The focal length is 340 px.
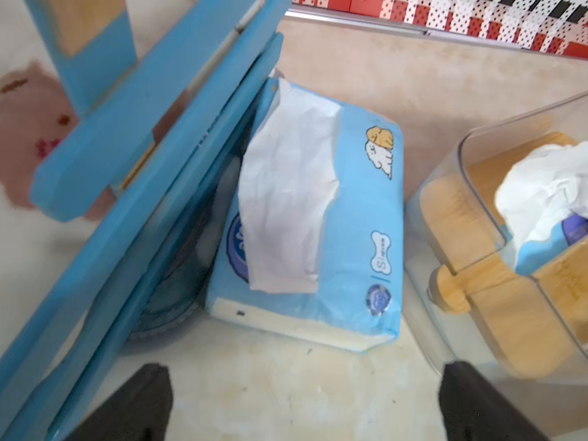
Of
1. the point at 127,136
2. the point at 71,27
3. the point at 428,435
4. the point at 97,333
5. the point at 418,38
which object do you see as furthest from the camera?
the point at 418,38

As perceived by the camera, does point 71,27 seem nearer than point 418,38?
Yes

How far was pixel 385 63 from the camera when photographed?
34.5 cm

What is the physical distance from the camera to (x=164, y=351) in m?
0.199

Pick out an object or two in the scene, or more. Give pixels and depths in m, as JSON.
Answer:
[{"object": "blue crib", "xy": [178, 71], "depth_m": 0.108}, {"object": "tissue paper", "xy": [337, 230], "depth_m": 0.183}]

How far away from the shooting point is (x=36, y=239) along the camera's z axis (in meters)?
0.120

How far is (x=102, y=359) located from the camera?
168 millimetres

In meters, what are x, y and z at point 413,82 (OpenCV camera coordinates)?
(0.124, -0.133, 0.343)

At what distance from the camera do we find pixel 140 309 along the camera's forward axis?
19.1 centimetres

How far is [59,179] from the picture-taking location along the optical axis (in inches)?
3.12

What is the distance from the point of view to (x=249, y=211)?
173 millimetres

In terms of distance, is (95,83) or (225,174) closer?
(95,83)

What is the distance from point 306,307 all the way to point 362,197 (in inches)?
2.62

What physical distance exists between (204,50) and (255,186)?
0.076m

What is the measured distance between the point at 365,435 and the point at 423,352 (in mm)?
61

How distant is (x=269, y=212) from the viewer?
177 millimetres

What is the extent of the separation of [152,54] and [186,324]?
0.485ft

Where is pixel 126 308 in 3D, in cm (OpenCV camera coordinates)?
(-8.2, 4.0, 17.7)
